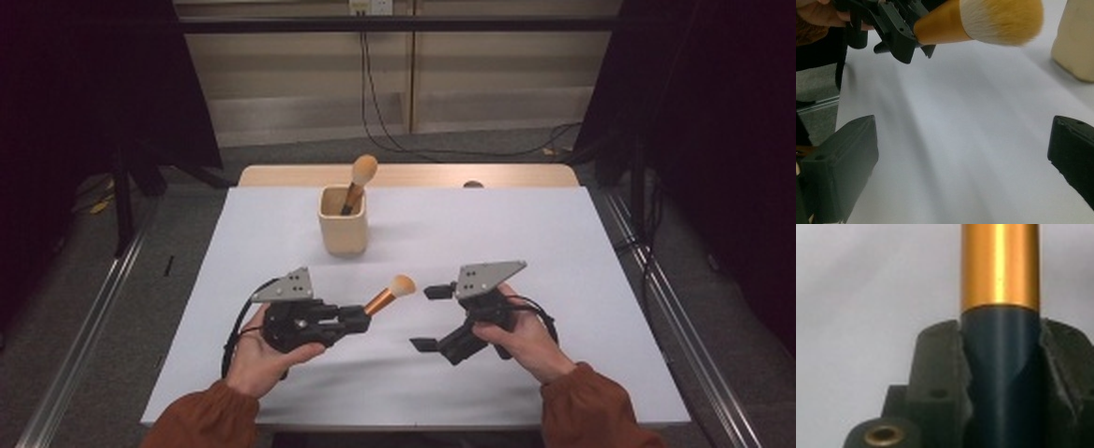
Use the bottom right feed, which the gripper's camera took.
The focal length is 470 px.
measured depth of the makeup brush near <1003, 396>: 8.1 cm.
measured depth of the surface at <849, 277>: 30.0 cm.
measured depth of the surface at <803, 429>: 21.2 cm.
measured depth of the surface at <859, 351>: 25.5 cm.
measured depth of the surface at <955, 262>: 34.0 cm.
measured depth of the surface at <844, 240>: 32.9 cm.
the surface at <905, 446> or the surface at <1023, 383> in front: The surface at <905, 446>.
